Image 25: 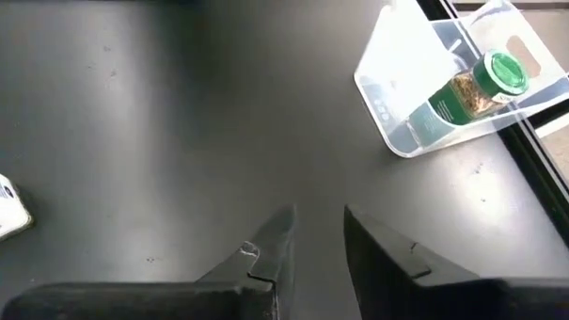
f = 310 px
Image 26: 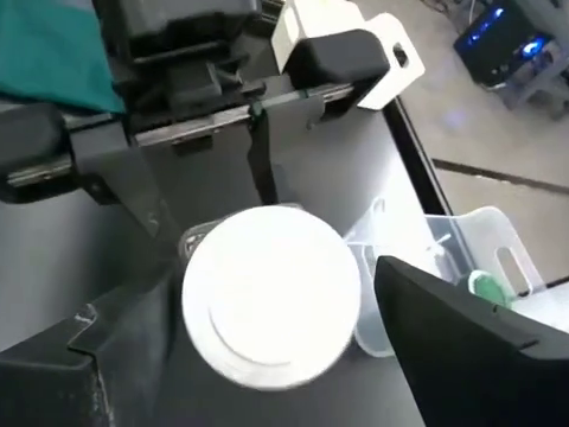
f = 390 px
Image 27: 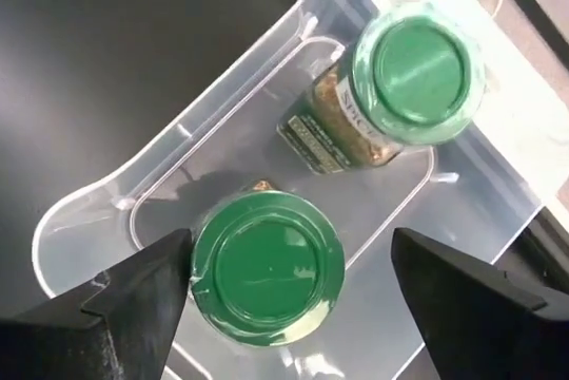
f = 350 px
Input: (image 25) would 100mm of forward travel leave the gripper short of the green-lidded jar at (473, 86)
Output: Yes.
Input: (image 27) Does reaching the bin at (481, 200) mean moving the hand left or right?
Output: Right.
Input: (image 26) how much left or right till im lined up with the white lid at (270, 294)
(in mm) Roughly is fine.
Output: Left: 6mm.
